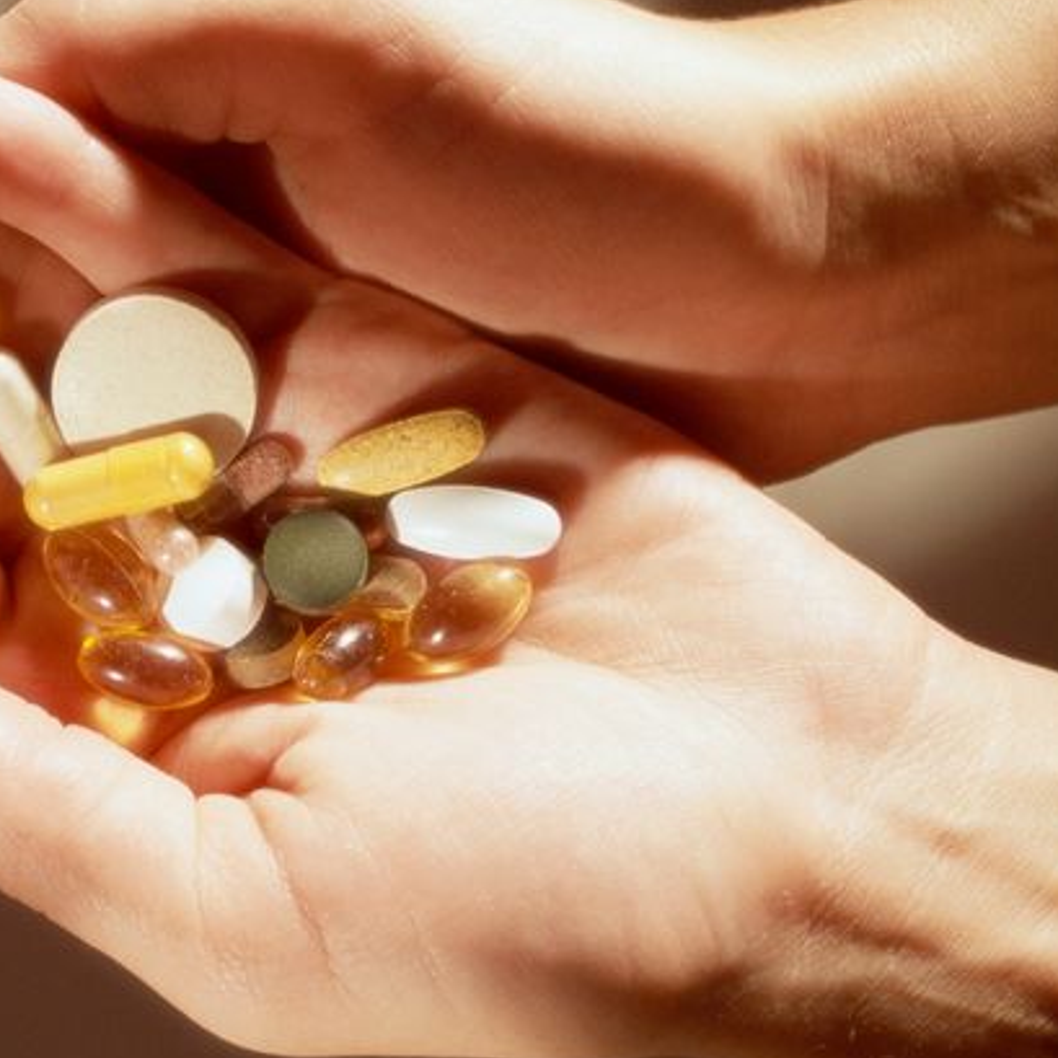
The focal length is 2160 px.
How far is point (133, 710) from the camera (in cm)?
23.2
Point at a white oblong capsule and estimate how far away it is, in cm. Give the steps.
Position in the image: (474, 521)
Edge pixels: (386, 516), (560, 531)
Apparent size = sqrt((560 - 386)^2 + (531 - 516)^2) = 175 px
True size ≈ 1.8 cm
Distance = focal length * true size / apparent size = 2160 * 1.8 / 175 = 22.2 cm
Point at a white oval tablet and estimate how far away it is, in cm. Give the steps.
Position in the image: (153, 373)
Edge pixels: (55, 371), (254, 376)
Apparent size = sqrt((254 - 55)^2 + (376 - 371)^2) = 199 px
True size ≈ 2.1 cm
Distance = focal length * true size / apparent size = 2160 * 2.1 / 199 = 22.8 cm
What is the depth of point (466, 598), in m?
0.230
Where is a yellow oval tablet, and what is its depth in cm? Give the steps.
Position in the image: (402, 453)
Edge pixels: (316, 477), (485, 430)
Apparent size = sqrt((485 - 316)^2 + (477 - 430)^2) = 175 px
True size ≈ 1.9 cm
Distance = focal length * true size / apparent size = 2160 * 1.9 / 175 = 23.5 cm
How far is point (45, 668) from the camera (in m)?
0.234
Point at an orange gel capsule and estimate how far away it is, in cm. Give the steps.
Position in the image: (120, 482)
Edge pixels: (27, 505), (210, 459)
Apparent size = sqrt((210 - 27)^2 + (505 - 459)^2) = 189 px
True size ≈ 2.0 cm
Distance = focal length * true size / apparent size = 2160 * 2.0 / 189 = 22.9 cm
